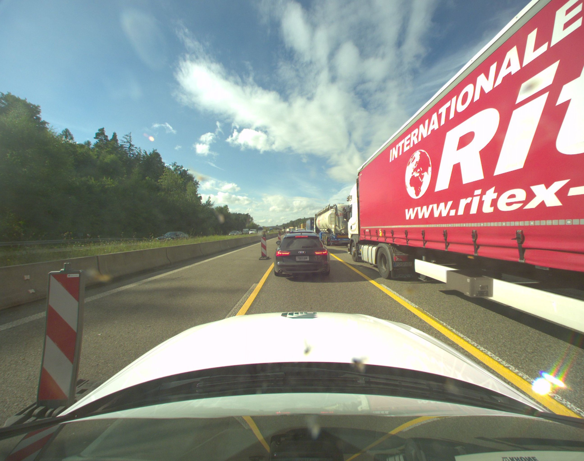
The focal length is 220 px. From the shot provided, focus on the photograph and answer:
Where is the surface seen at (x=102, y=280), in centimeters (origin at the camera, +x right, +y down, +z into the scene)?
(-590, 155, 666)

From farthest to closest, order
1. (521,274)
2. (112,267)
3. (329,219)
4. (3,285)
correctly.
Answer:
(329,219)
(112,267)
(3,285)
(521,274)

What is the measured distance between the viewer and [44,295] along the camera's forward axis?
5102mm

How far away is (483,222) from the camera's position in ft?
10.2

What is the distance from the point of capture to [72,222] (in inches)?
1084

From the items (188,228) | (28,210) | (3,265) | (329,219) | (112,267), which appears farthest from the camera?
(188,228)

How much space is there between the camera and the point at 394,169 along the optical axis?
5.77 metres

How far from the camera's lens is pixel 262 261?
11.5m

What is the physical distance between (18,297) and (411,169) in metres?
9.07

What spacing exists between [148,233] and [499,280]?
4867cm

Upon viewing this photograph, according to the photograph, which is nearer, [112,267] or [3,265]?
[3,265]

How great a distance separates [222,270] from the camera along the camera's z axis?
8531mm

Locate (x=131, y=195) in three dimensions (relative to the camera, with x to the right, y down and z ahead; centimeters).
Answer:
(-2820, -575, 3749)

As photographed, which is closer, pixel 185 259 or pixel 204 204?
pixel 185 259

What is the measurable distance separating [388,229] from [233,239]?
17.3 meters

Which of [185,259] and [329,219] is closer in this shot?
[185,259]

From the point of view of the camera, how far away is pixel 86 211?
30.0 meters

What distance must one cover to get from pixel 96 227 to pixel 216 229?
150 ft

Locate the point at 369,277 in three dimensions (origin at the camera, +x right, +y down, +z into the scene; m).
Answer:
(2.26, 1.48, 6.77)

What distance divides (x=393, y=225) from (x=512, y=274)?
2886mm

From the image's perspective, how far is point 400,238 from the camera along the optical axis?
553 centimetres

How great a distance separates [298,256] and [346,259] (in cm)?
516

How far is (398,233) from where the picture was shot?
564cm
